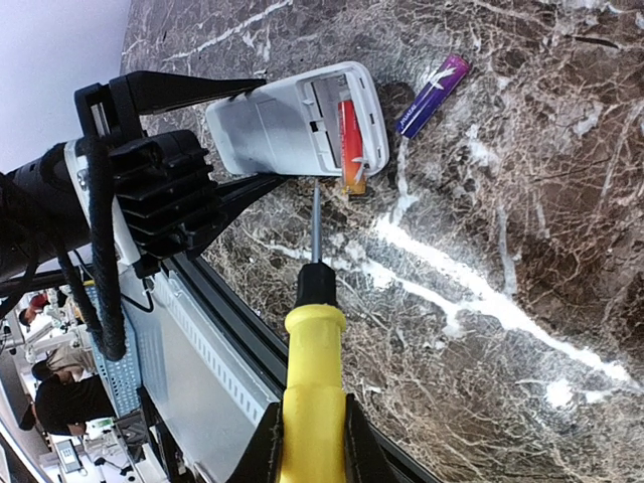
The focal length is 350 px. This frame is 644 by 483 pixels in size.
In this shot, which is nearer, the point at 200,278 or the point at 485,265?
the point at 485,265

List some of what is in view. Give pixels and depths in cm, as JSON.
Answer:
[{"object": "screwdriver", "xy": [314, 373], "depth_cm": 8.6}]

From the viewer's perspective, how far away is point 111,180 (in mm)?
79

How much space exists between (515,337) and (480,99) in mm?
101

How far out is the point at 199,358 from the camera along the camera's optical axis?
14.69 inches

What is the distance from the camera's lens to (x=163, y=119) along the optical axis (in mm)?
362

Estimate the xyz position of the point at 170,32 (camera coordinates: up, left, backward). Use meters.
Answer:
(0.246, 0.167, -0.330)

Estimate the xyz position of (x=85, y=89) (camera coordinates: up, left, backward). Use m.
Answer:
(0.070, 0.105, -0.124)

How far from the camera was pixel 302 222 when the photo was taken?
21.2 cm

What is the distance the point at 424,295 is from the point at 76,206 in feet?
0.563

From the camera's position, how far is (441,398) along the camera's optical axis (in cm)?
15.6

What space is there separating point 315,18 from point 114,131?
0.131 meters

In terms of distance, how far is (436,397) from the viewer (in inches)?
6.23

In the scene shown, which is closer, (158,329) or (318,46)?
(318,46)

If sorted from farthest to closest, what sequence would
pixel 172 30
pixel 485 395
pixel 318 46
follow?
pixel 172 30 > pixel 318 46 > pixel 485 395

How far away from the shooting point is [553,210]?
0.355ft

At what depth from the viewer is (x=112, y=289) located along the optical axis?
0.077 m

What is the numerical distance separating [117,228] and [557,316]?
160 millimetres
